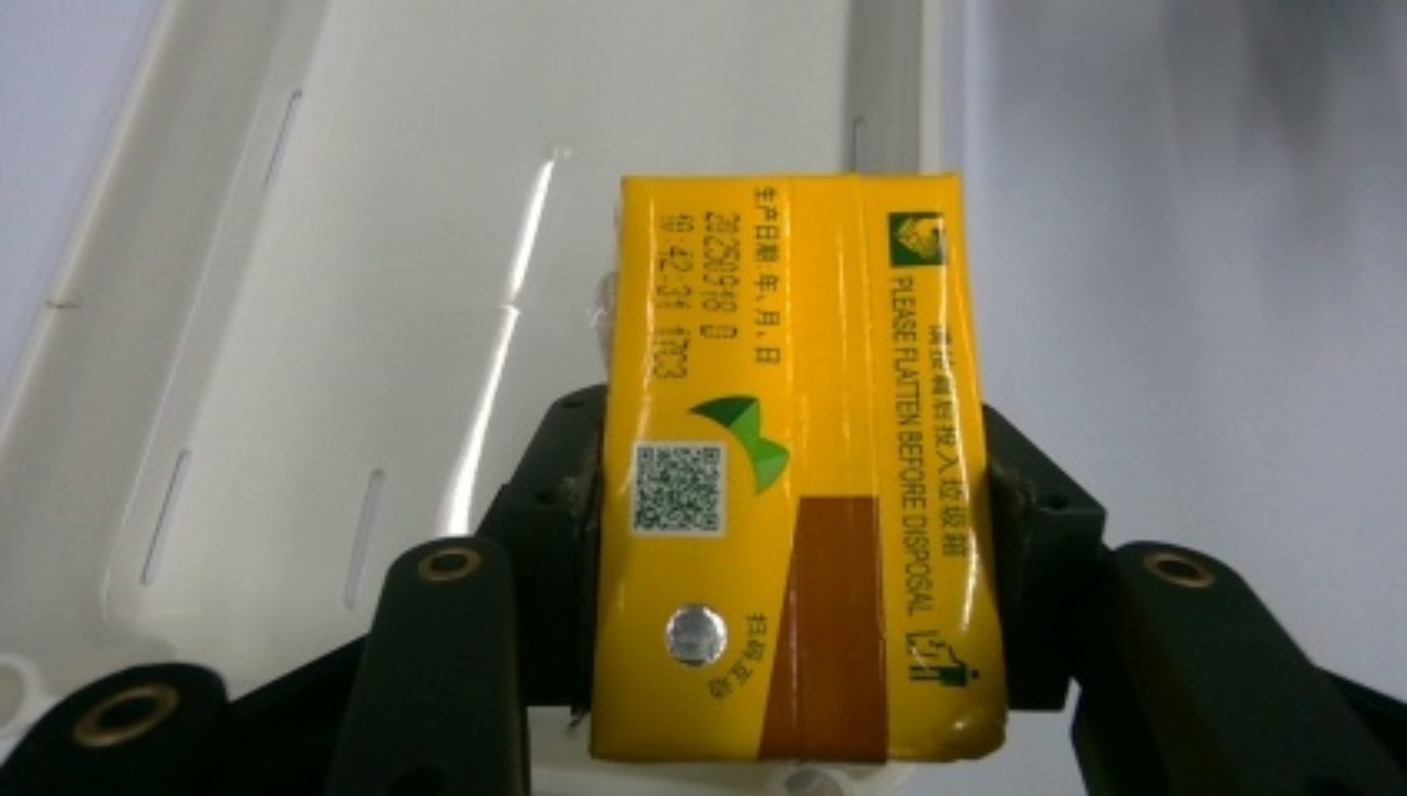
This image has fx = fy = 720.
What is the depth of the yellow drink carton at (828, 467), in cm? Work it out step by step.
True size ≈ 4.2 cm
Endpoints: (605, 467), (983, 467)
Size in the image = 983 - 605 = 378 px
Depth = focal length * true size / size in the image = 720 * 4.2 / 378 = 8.0 cm
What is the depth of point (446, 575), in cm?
6.8
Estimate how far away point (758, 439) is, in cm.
8.1
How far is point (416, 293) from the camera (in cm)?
20.4
